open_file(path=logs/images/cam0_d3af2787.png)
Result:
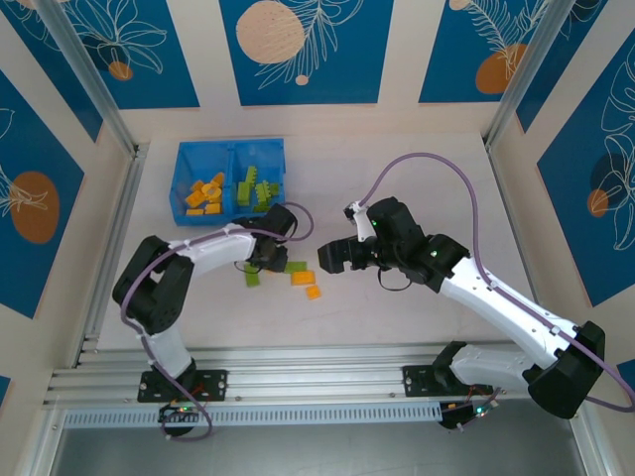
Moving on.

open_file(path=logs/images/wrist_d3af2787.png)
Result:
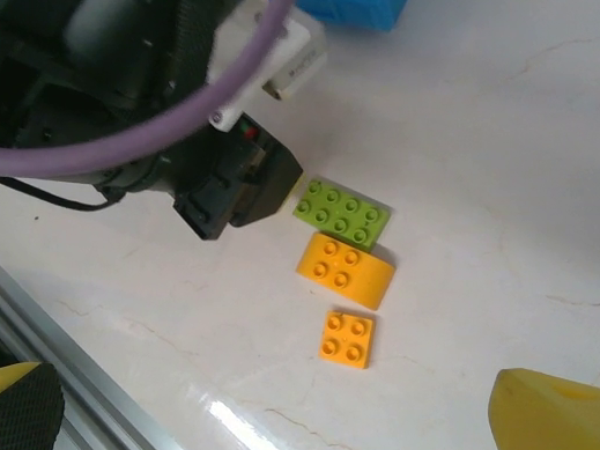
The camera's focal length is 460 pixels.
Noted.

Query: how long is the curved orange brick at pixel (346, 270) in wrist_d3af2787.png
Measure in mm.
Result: 59 mm
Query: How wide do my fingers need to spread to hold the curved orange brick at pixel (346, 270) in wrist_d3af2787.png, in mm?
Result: 31 mm
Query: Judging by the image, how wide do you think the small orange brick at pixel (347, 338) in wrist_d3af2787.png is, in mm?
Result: 33 mm
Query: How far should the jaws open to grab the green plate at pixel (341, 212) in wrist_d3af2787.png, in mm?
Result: 35 mm
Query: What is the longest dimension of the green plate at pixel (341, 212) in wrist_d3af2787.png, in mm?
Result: 65 mm
